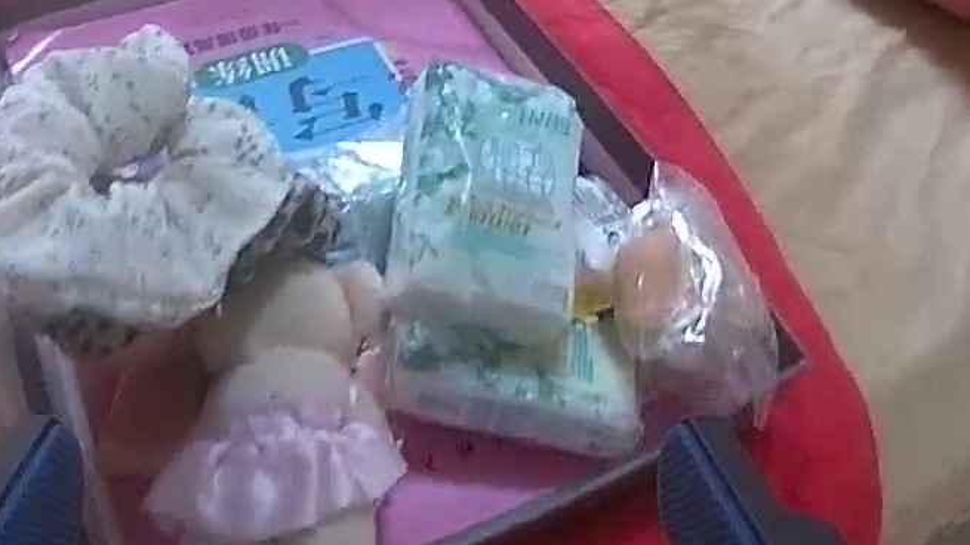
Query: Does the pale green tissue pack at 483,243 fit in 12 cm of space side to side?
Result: Yes
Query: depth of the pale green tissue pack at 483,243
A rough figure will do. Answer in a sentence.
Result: I'd say 25 cm.
